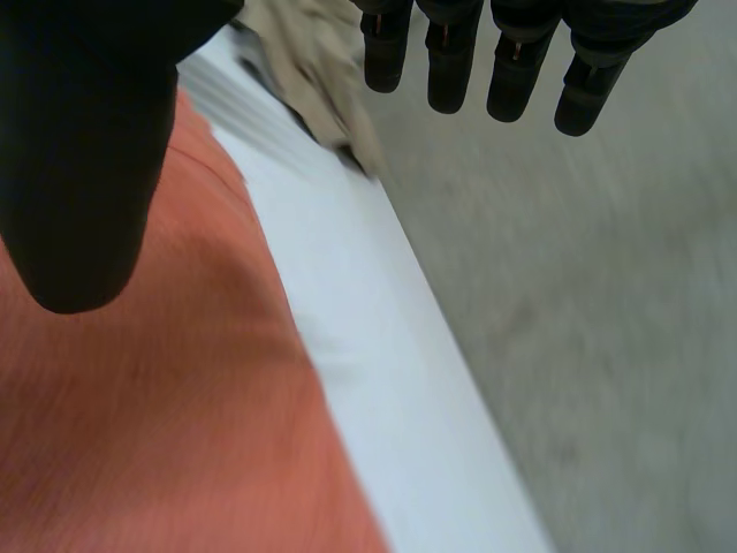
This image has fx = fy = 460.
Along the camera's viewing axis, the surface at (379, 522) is 0.29 meters out.
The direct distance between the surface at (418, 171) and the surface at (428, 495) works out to 0.55 meters.
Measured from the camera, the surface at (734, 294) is 0.52 meters away.
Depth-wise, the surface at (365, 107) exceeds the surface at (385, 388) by 0.48 meters.
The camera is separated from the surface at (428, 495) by 0.36 meters.
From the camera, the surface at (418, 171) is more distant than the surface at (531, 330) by 0.15 meters.
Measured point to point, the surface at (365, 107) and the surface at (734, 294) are 0.65 meters apart.
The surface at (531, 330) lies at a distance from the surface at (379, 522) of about 0.42 meters.
